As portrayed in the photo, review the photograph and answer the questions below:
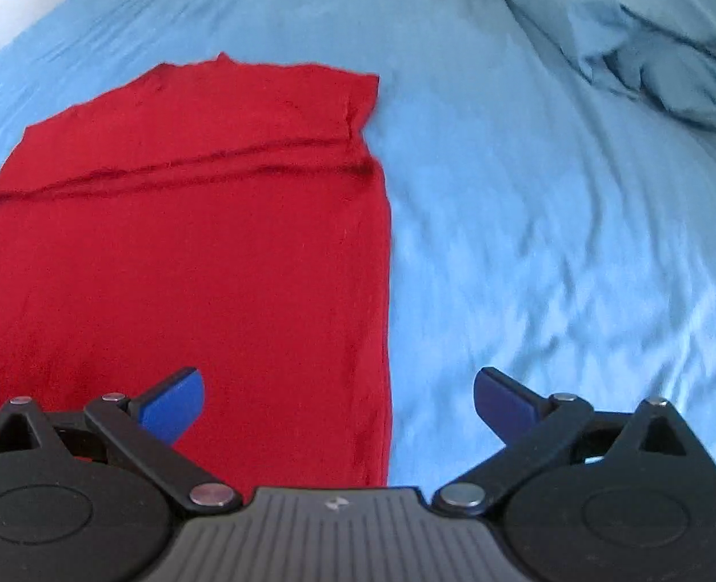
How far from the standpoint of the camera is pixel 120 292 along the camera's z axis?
0.278 metres

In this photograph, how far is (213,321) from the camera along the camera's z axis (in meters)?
0.265

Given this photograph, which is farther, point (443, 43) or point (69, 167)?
point (443, 43)

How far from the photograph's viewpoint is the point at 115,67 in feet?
1.725

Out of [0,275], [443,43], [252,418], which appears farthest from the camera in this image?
[443,43]

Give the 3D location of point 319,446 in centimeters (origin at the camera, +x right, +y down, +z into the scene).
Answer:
(-2.0, 8.5, 22.1)

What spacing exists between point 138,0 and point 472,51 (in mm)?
839

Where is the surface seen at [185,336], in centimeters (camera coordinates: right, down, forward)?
(-11.1, 3.0, 25.8)

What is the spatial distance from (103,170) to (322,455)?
33.7cm

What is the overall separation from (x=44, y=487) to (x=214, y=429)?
18.3 centimetres

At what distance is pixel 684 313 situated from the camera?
0.877ft

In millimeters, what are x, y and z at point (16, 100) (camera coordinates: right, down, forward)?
(-588, -326, 505)

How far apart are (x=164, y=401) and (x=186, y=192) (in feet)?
0.916

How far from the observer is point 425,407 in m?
0.236

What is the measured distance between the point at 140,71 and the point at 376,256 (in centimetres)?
48.6

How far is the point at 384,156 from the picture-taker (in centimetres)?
36.3

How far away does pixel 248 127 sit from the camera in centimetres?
38.0

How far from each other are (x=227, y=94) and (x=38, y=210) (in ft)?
0.798

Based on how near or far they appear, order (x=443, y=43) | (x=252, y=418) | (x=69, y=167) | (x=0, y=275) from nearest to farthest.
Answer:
(x=252, y=418)
(x=0, y=275)
(x=69, y=167)
(x=443, y=43)

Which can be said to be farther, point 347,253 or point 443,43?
point 443,43

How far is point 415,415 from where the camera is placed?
0.764 feet

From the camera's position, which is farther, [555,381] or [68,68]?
[68,68]

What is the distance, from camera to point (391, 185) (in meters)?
0.342
